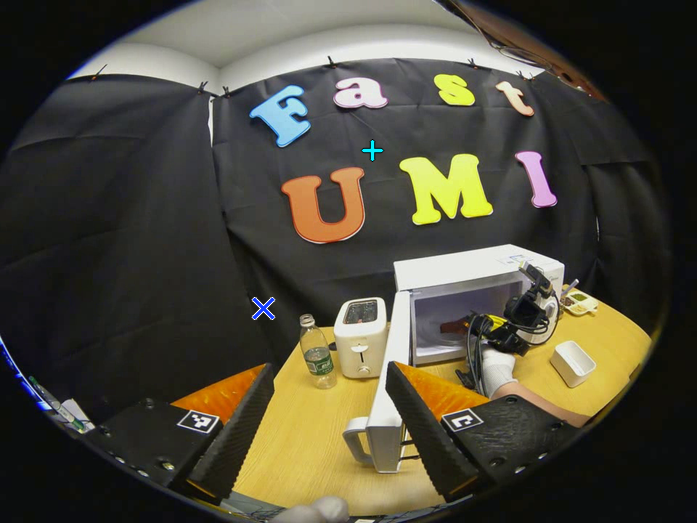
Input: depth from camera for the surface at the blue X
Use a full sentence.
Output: From the look of it, the surface at the blue X is 87.0 cm from the camera.
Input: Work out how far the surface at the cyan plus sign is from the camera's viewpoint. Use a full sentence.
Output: The estimated depth of the surface at the cyan plus sign from the camera is 78.0 cm.
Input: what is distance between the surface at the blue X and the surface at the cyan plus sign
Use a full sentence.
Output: The distance separating the surface at the blue X and the surface at the cyan plus sign is roughly 81.8 cm.
